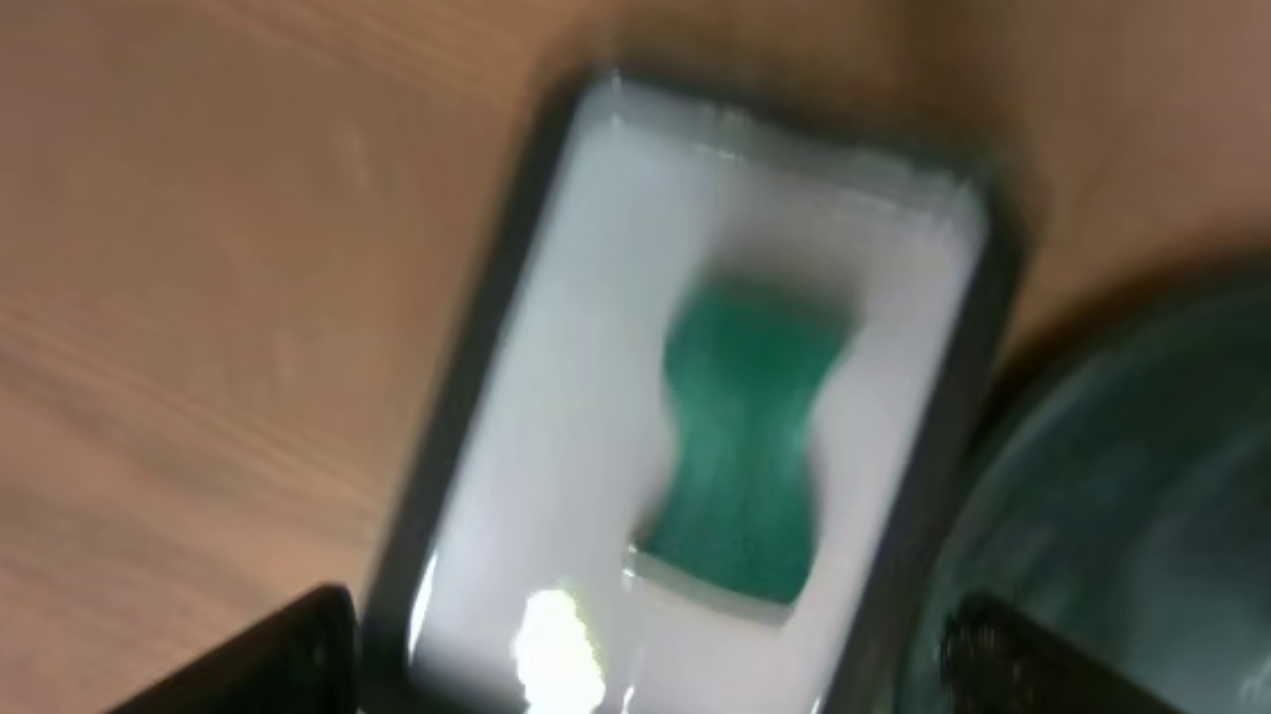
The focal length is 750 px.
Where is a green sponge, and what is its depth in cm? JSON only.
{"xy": [749, 441], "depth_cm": 28.4}
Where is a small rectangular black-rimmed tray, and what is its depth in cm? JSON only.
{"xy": [487, 409], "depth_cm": 31.5}
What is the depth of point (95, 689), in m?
0.327
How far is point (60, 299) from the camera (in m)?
0.338
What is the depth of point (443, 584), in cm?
31.4
